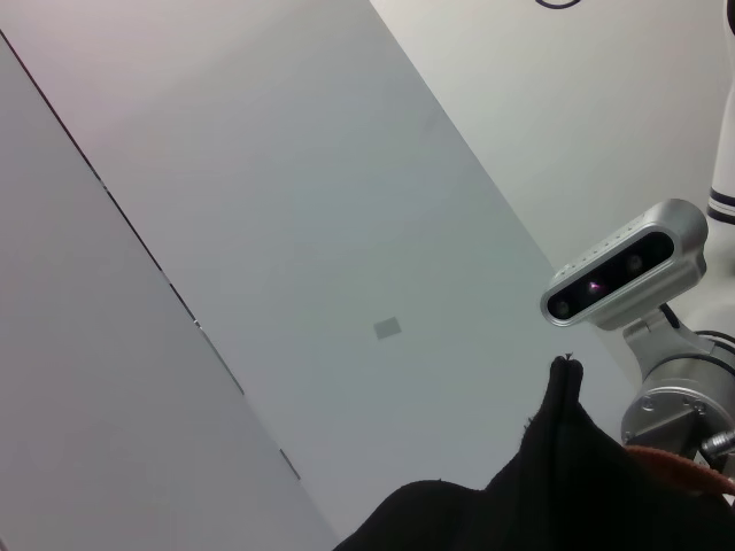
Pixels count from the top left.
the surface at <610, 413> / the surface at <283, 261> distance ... 0.424 m
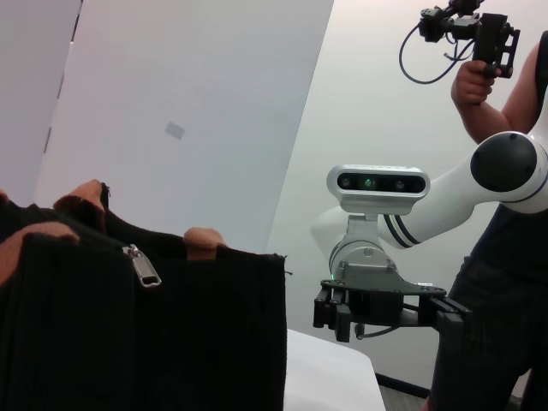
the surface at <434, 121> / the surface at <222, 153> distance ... 1.305 m
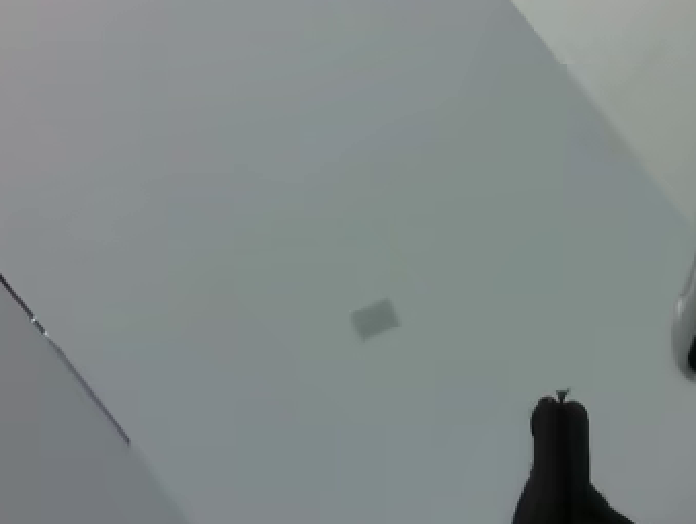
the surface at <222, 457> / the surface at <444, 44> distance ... 0.322 m
